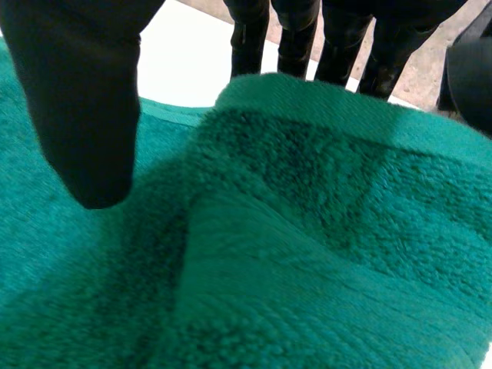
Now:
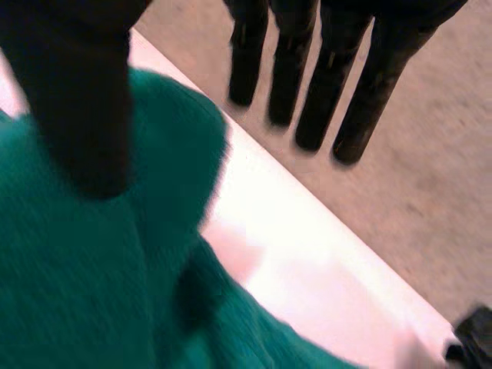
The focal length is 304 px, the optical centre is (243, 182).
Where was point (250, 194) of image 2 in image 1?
[210, 47]
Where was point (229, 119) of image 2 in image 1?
[178, 3]
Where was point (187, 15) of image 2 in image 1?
out of view
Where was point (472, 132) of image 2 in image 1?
out of view
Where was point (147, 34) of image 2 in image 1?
out of view
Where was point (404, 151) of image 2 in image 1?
out of view
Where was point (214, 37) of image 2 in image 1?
out of view
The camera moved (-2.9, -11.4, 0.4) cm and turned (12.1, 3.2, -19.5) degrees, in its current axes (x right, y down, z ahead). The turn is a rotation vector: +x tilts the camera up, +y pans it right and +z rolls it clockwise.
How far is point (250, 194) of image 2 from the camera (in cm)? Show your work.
Match in image 1: (210, 47)
Lens distortion: small
Corrected for the turn = (210, 47) rotated by (-12.1, -3.2, 19.5) degrees = (230, 111)
Disparity in y = 111 − 194 = -83 px
Pixels from centre = 111 − 182 = -71 px
Depth = (focal length × move down − pixels from centre × move ahead) ÷ disparity = (304 × (-11.4) − (-71) × 0.4) ÷ (-83) = (-3465.6 − (-28.4)) ÷ (-83) = -3437.2 ÷ (-83) = 41.4 cm
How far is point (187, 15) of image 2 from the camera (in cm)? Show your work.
Match in image 1: out of view, so can't triangulate
Depth ≈ 64.4 cm
